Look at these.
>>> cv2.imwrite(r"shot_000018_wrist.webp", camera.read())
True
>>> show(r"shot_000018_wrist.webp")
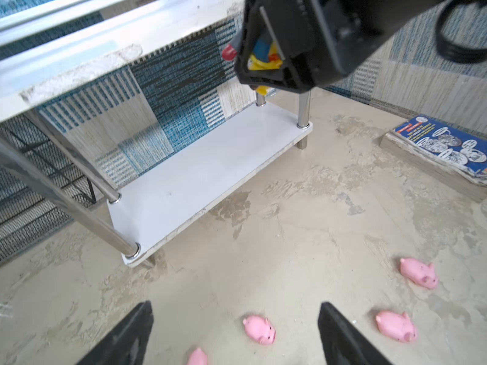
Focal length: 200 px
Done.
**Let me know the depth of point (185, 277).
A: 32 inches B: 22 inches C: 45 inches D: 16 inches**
D

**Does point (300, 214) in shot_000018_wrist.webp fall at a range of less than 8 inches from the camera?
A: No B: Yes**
A

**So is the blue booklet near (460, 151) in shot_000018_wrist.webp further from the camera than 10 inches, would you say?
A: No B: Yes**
B

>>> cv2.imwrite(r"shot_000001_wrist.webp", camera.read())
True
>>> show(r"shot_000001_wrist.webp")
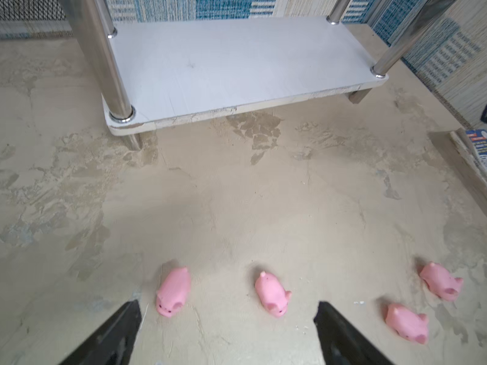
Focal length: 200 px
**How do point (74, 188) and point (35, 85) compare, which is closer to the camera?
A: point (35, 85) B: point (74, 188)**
B

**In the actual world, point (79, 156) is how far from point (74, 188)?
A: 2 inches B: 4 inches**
A

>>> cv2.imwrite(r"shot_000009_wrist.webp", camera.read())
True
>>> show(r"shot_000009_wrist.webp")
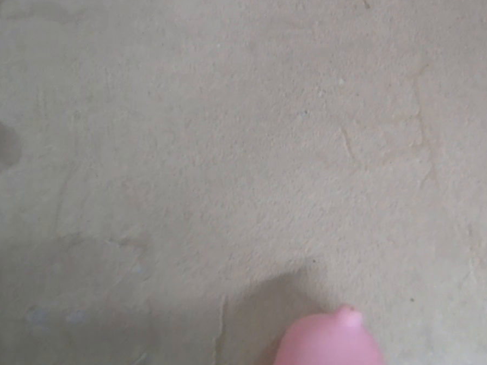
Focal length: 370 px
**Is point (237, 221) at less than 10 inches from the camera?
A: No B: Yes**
B

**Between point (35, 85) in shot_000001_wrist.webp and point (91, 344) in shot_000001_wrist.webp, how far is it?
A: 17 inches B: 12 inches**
A

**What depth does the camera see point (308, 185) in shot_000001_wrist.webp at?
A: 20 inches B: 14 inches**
B

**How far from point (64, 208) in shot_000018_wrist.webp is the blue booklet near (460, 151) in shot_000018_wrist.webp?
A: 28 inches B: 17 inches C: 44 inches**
A

